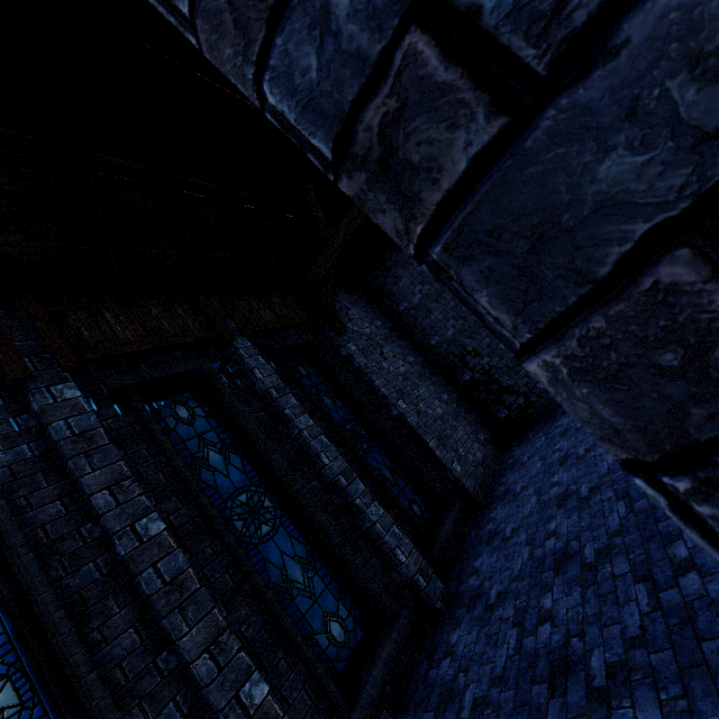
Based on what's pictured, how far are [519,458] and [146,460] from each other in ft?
27.2

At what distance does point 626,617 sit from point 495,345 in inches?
324

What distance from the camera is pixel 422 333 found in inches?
468

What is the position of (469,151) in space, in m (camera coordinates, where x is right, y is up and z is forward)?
(0.14, 0.26, 0.45)

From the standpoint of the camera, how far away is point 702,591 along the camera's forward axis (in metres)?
2.94

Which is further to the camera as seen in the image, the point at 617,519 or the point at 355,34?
the point at 617,519

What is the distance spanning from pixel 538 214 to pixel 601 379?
0.71ft

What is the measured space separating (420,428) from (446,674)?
482cm

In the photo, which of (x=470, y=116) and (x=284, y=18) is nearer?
(x=470, y=116)

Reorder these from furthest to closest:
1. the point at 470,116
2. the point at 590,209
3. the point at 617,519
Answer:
the point at 617,519, the point at 470,116, the point at 590,209

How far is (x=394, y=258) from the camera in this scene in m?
11.9

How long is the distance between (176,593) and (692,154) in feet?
15.5

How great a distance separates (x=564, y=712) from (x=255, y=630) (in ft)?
10.1

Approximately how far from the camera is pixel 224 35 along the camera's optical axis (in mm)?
612

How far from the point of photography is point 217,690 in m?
3.36

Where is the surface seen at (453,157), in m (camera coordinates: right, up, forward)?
(0.12, 0.26, 0.46)

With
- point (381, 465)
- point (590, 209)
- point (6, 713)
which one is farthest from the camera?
point (381, 465)

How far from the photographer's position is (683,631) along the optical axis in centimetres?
279

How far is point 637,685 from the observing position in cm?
270

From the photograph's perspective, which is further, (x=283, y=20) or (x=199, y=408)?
(x=199, y=408)

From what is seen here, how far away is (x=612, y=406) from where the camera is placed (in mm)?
442

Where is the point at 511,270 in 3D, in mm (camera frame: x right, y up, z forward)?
(196, 115, 463)

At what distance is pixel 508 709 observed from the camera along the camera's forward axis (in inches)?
131
